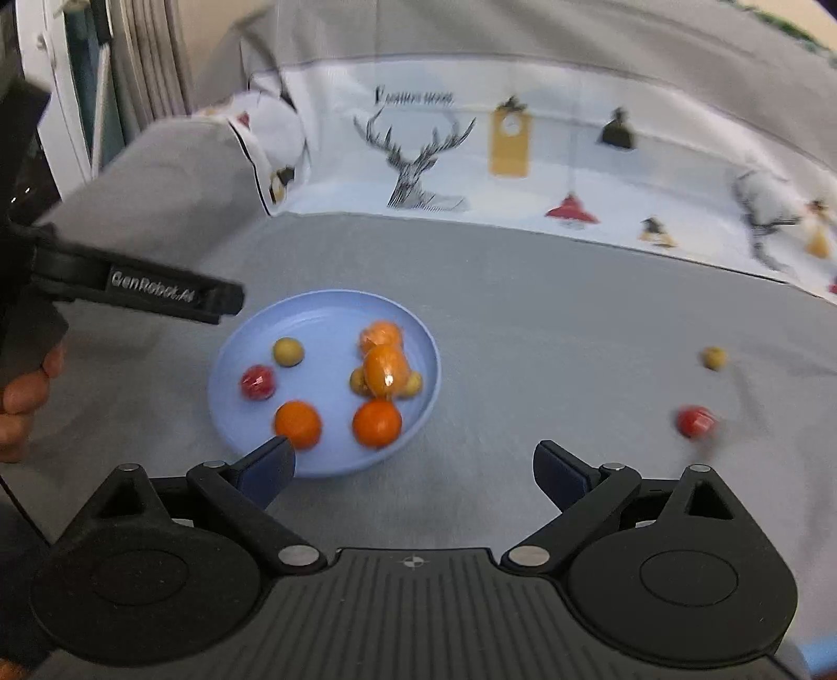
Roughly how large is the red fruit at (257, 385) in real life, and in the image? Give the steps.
True span: about 3.0 cm
Endpoints: (255, 365), (260, 400)
Span in pixels = sqrt((260 - 255)^2 + (400 - 365)^2) = 35 px
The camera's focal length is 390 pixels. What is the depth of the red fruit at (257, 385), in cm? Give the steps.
Distance = focal length * true span / span in pixels = 390 * 3.0 / 35 = 33.4 cm
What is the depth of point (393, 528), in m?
0.255
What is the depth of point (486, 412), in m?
0.320
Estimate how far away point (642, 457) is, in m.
0.281
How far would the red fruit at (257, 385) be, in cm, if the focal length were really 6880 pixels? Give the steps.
Distance = focal length * true span / span in pixels = 6880 * 3.0 / 35 = 589.7 cm
